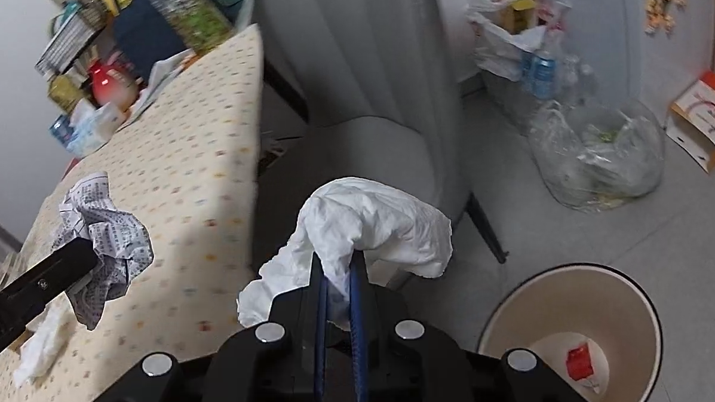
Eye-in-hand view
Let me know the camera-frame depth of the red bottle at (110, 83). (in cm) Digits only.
71.3
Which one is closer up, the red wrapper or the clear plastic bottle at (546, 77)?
red wrapper
